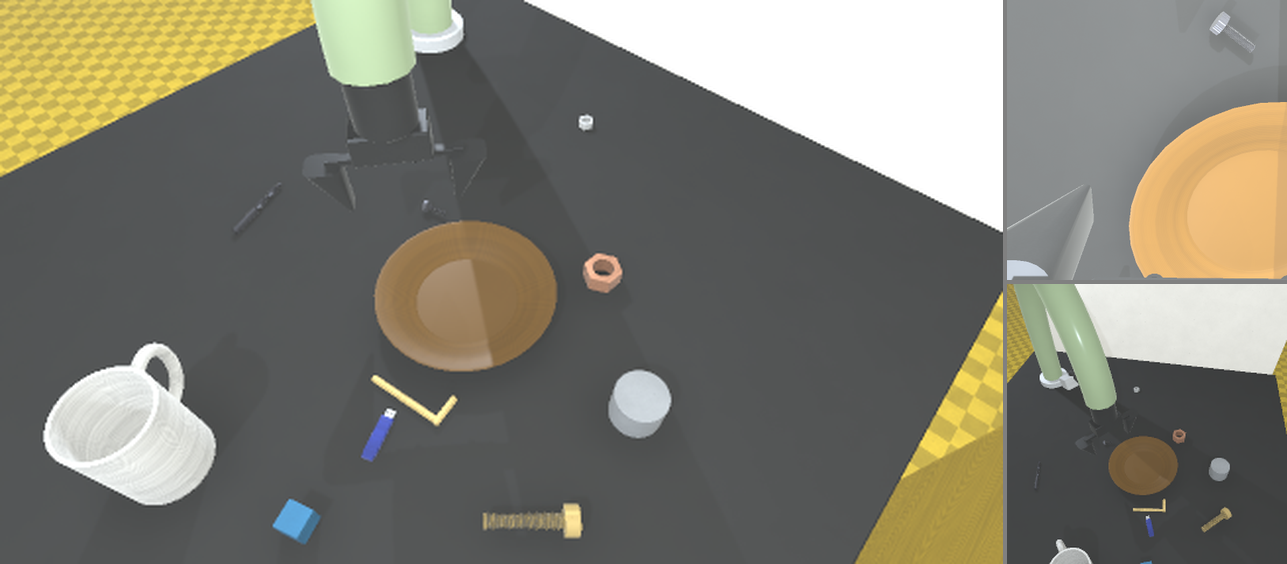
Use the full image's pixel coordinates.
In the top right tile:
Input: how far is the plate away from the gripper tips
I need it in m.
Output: 0.100
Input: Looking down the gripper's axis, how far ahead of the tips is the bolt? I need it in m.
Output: 0.074
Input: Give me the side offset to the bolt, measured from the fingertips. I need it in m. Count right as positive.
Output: 0.017
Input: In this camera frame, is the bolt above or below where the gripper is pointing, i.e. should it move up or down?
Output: up
